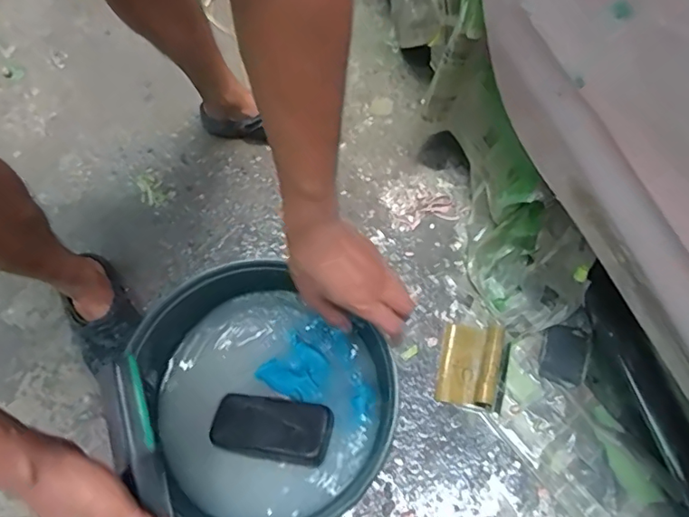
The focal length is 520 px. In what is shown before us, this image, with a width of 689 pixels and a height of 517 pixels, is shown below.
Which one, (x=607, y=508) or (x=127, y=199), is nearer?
(x=607, y=508)

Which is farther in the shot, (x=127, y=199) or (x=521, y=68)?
(x=127, y=199)

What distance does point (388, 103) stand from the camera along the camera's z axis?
3.728 feet

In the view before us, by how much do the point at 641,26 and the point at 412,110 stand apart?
0.687 m

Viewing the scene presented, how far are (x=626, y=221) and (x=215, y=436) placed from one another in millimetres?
516

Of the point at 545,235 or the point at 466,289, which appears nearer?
the point at 545,235

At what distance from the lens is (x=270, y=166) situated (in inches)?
42.23

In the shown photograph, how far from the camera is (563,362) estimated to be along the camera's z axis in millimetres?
893

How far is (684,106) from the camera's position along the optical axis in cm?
43.8

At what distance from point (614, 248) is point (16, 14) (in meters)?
1.329

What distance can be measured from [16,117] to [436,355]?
97.1 centimetres

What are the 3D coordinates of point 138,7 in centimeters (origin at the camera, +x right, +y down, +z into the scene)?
(-30.0, -36.4, 75.9)

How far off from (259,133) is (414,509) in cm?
75.5

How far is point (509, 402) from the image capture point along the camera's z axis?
873 mm

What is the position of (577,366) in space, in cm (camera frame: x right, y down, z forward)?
(40.0, 18.6, 89.6)

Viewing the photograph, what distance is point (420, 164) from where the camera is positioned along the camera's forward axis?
1.065 meters

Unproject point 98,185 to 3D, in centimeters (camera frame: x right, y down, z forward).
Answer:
(-49.1, -14.6, 103.5)

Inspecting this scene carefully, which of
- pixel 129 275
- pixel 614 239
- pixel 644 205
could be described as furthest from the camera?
pixel 129 275

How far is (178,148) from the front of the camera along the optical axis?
1.071 metres

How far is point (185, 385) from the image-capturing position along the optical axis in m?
0.643

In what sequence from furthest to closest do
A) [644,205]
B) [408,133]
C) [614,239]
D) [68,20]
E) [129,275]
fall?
[68,20], [408,133], [129,275], [614,239], [644,205]

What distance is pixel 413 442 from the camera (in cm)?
84.7

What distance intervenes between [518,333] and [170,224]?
0.675 m
